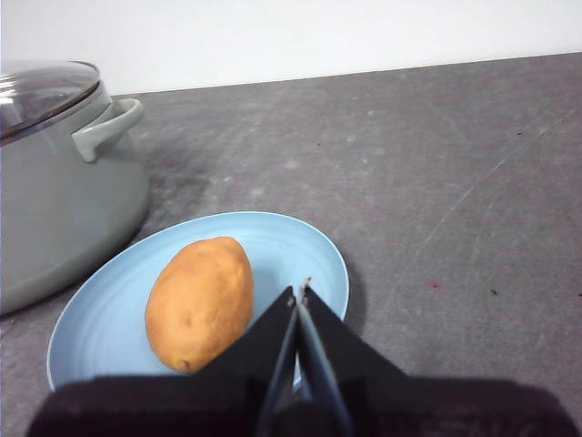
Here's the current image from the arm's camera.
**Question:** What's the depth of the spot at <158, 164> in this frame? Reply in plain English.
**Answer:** The range from the camera to the spot at <158, 164> is 53.8 centimetres.

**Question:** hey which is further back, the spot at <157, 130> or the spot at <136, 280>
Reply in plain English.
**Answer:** Between the spot at <136, 280> and the spot at <157, 130>, the one that lies farther from the camera is the spot at <157, 130>.

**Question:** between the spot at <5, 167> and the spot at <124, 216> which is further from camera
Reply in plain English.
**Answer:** Looking at the spot at <5, 167> and the spot at <124, 216>, the one further back is the spot at <124, 216>.

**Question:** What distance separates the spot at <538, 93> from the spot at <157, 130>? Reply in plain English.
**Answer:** A straight line from the spot at <538, 93> to the spot at <157, 130> would be 54.1 centimetres long.

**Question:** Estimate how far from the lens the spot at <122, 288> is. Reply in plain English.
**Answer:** The z-distance from the camera to the spot at <122, 288> is 32.6 centimetres.

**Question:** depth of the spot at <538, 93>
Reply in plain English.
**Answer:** The z-distance from the camera to the spot at <538, 93> is 52.6 centimetres.

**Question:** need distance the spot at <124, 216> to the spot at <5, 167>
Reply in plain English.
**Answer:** The estimated distance from the spot at <5, 167> to the spot at <124, 216> is 10.0 centimetres.

